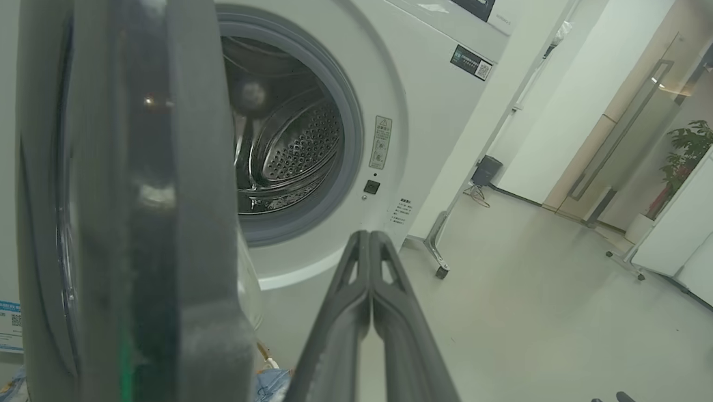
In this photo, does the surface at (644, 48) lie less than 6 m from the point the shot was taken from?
yes
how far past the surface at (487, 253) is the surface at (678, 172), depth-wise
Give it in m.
1.70
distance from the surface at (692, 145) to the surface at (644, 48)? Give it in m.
1.25
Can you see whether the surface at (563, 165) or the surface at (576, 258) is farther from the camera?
surface at (563, 165)
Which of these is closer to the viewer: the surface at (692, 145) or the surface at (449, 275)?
surface at (449, 275)
